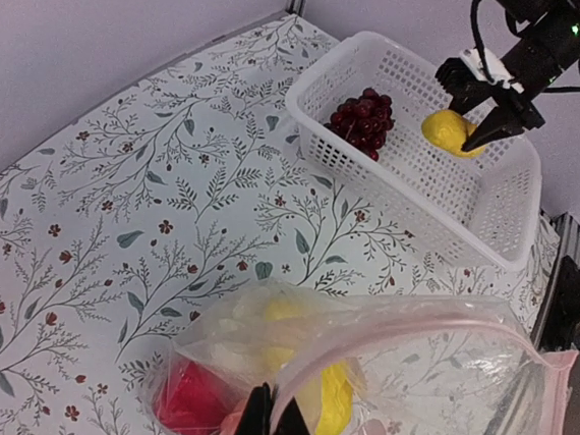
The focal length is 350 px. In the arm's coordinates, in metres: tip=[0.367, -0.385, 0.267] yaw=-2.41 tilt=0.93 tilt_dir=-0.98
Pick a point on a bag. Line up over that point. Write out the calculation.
Bag: pixel (480, 398)
Going straight down, the gripper lands at: (230, 390)
Gap right in the image ≈ 0.327 m
Gap up in the image ≈ -0.040 m
Image right, in the arm's axes = (cos(yaw), sin(yaw)) = (cos(-2.41), sin(-2.41)) = (-0.744, -0.668)
Image up, in the arm's axes = (-sin(yaw), cos(yaw)) = (0.668, -0.744)
Move = gap right × image right + gap up × image up = 0.327 × (-0.744, -0.668) + (-0.040) × (0.668, -0.744) = (-0.270, -0.189) m
Goal = tip + move = (0.367, -0.385) + (-0.270, -0.189) = (0.097, -0.574) m
Length of the move = √((-0.270)² + (-0.189)²) = 0.330 m
Lined up before the move (within 0.02 m)? 0.330 ≥ 0.02, so no
